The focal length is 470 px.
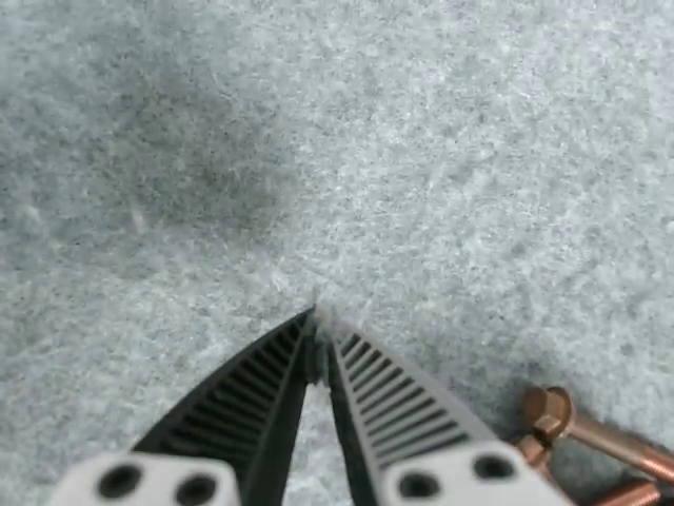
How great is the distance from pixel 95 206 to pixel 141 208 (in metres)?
0.015

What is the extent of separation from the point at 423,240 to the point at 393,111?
5.3 cm

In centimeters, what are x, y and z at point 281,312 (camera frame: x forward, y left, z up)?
(17.1, 2.0, -2.2)

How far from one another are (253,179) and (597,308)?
0.145 meters

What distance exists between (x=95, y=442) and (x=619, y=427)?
0.631 feet

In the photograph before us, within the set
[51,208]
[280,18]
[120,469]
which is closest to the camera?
[120,469]

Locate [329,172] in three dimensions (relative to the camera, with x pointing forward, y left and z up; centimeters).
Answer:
(18.0, 0.3, 3.0)

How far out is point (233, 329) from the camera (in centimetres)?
16.8

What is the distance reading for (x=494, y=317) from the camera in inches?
7.22

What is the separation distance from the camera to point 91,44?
17.3cm

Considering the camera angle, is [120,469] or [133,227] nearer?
[120,469]

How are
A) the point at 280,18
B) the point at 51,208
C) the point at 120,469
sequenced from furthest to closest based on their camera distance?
1. the point at 280,18
2. the point at 51,208
3. the point at 120,469

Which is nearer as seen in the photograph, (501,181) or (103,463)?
(103,463)

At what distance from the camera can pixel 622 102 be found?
8.06 inches

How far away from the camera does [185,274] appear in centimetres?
16.8

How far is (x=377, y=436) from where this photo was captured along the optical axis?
3.41 inches

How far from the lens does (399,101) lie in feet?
0.619

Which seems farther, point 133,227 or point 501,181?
point 501,181

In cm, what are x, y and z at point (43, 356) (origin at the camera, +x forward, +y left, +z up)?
(15.8, 9.7, -3.5)

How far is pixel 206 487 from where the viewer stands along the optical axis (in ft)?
0.240

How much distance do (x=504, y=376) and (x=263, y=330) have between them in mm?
93

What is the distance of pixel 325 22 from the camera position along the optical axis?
188 millimetres

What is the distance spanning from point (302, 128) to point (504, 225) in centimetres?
8.8
